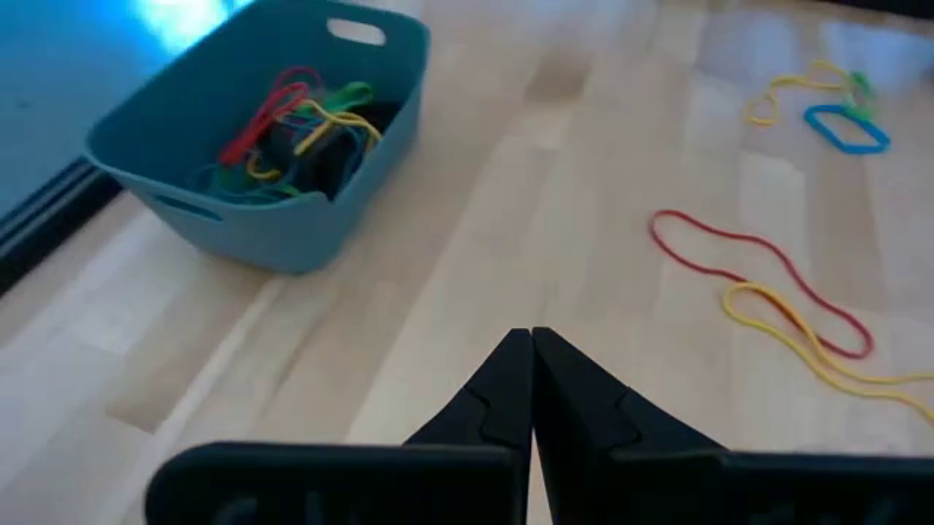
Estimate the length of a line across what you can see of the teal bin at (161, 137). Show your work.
Actual size ≈ 15.1 cm
Edge pixels: (187, 52), (380, 183)
Apparent size = sqrt((380 - 187)^2 + (183 - 52)^2) = 233 px
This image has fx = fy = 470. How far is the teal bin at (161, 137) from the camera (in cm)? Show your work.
Distance = focal length * actual size / apparent size = 470 * 15.1 / 233 = 30.5 cm
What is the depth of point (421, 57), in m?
0.342
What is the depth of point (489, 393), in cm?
7.2
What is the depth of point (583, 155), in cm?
38.0
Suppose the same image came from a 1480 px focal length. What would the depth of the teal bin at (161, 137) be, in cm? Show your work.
Distance = focal length * actual size / apparent size = 1480 * 15.1 / 233 = 95.9 cm
